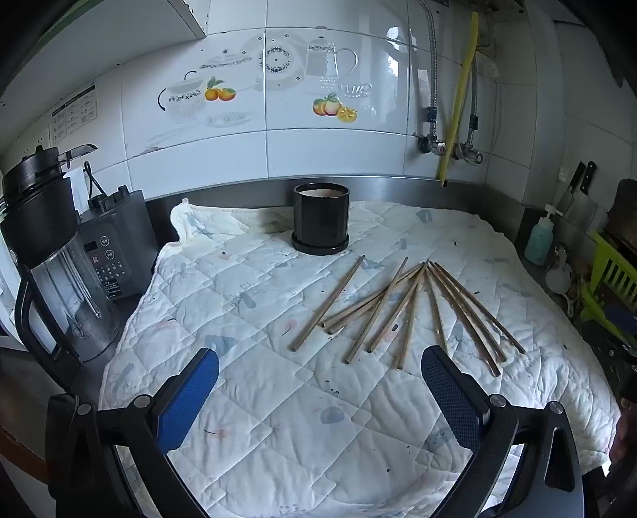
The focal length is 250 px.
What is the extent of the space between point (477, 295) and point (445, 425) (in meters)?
0.241

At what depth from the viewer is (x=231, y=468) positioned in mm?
157

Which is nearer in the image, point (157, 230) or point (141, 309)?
point (141, 309)

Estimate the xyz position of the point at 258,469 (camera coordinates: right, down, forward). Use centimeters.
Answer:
(-5.3, 16.8, 15.9)

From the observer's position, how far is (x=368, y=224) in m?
0.543

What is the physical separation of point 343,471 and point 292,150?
0.542 m

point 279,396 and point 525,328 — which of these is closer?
point 279,396

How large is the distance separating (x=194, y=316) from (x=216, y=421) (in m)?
0.161

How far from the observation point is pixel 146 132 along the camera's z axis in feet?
1.172

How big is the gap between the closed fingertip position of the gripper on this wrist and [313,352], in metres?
0.149

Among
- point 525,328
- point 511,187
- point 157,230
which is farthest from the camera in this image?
point 511,187

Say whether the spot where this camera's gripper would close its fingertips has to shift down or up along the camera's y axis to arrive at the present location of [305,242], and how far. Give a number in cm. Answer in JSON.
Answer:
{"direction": "up", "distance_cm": 9.9}

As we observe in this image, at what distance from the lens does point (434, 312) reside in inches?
12.56

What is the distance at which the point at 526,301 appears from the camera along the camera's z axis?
331 millimetres

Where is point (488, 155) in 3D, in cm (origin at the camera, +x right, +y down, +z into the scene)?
(52.6, -37.5, 55.6)

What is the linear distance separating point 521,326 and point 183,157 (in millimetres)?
705

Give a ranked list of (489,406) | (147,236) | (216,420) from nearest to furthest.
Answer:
1. (489,406)
2. (216,420)
3. (147,236)

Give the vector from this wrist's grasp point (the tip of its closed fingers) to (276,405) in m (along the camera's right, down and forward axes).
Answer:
(-0.041, 0.091, 0.084)

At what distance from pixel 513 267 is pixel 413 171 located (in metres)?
0.343

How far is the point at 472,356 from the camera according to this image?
254 mm

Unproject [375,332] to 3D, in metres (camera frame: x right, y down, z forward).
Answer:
(0.070, 0.070, 0.295)

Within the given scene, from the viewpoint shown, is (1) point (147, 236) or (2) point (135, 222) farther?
(1) point (147, 236)

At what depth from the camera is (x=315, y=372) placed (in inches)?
9.79

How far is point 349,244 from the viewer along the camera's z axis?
0.482 m

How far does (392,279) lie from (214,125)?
45.8cm

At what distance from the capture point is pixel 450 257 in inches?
17.52

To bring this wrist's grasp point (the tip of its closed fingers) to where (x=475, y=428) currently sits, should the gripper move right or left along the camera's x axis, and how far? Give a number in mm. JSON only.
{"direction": "right", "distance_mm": 50}
